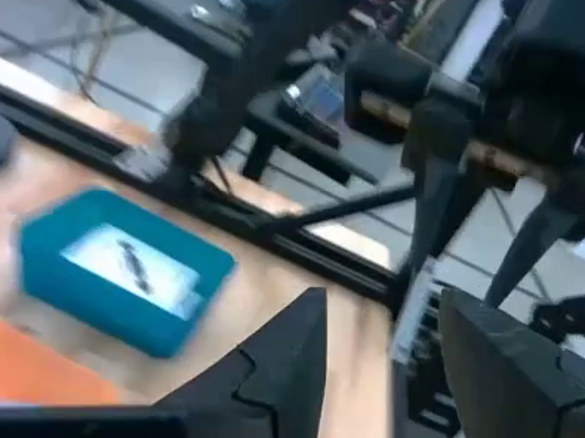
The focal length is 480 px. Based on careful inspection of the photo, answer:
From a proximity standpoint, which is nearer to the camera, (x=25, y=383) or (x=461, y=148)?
(x=461, y=148)

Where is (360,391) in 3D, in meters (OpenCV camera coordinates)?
(0.079, 0.198, 0.542)

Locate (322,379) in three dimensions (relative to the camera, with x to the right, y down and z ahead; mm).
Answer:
(6, 31, 92)

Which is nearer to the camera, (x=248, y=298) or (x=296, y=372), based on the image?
(x=296, y=372)

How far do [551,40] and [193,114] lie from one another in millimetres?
480

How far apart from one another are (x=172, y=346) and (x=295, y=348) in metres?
0.424

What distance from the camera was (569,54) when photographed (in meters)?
0.194

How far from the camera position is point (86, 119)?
0.760 meters

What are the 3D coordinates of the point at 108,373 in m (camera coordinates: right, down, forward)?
(-0.161, 0.137, 0.441)

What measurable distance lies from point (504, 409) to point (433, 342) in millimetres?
667

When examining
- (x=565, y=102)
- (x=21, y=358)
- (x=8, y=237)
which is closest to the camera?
(x=565, y=102)

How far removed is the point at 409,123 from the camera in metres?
0.244

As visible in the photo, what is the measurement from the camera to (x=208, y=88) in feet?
1.954

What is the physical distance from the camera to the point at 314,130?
0.950 meters

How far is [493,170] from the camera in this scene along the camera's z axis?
0.798ft

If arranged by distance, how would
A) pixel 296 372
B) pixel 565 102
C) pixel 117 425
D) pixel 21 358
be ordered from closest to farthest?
1. pixel 117 425
2. pixel 296 372
3. pixel 565 102
4. pixel 21 358

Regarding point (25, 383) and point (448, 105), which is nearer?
point (448, 105)

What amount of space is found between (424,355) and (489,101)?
1.791 feet

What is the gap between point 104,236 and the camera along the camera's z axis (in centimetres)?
53.4

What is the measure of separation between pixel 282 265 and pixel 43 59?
2.614 m

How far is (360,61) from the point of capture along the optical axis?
0.254 metres

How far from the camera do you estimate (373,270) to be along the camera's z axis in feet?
2.372

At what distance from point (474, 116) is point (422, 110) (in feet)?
0.088
